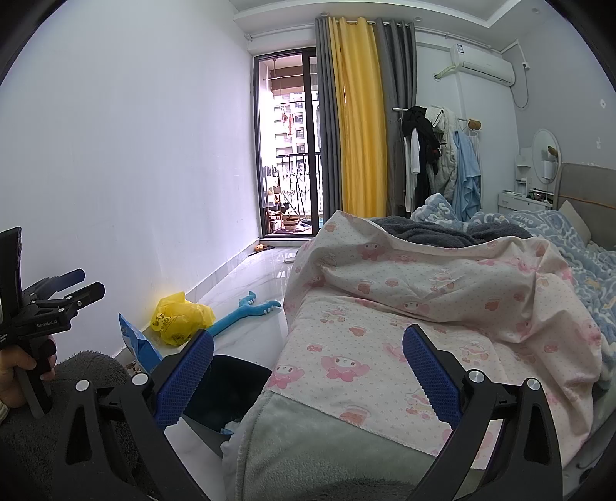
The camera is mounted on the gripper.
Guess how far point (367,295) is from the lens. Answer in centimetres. about 49.7 cm
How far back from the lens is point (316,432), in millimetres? about 223 mm
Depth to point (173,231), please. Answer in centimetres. about 123.2 cm
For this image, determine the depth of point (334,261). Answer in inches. about 22.6 in
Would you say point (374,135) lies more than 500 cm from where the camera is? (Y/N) N
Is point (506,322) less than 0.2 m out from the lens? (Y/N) N
